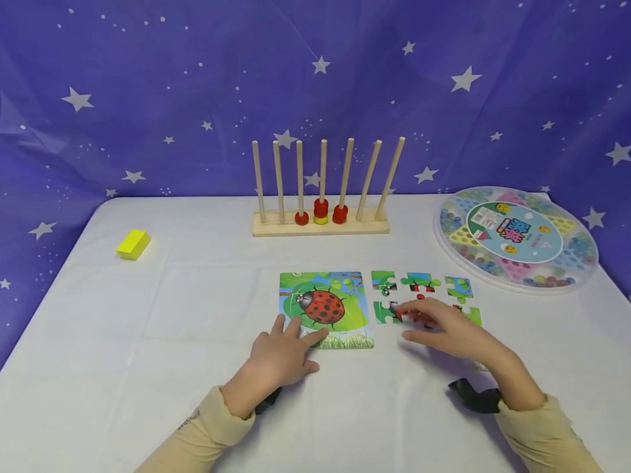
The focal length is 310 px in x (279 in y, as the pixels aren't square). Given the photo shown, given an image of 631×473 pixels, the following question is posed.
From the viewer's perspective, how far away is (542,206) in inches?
26.95

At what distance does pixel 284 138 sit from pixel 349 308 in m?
0.36

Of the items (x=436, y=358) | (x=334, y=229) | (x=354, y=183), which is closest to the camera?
(x=436, y=358)

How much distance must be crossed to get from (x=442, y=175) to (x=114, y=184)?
720 millimetres

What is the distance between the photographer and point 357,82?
0.51 m

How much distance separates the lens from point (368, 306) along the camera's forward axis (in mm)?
523

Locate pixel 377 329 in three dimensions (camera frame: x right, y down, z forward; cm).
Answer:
(9.7, 16.5, 49.9)

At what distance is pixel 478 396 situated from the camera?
15.56 inches

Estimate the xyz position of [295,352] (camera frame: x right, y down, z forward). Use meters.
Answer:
(-0.026, 0.165, 0.392)

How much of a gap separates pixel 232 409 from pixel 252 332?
15.7 cm

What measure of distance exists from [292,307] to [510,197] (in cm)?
54.3

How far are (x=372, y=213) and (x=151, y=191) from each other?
49.8cm

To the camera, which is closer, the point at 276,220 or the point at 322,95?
the point at 322,95

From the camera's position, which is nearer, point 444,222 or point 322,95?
point 322,95

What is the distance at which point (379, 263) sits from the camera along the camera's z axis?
0.58m

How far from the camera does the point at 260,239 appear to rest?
60.6cm

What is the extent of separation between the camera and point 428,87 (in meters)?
0.54

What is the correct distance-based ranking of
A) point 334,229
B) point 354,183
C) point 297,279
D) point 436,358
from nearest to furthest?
point 436,358
point 297,279
point 334,229
point 354,183

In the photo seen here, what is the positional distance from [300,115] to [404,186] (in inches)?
12.05

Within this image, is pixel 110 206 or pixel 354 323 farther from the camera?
pixel 110 206

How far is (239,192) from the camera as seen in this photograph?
699 mm

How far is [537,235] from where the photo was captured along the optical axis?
2.050 feet

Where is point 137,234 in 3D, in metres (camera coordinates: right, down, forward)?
(-0.340, -0.004, 0.566)
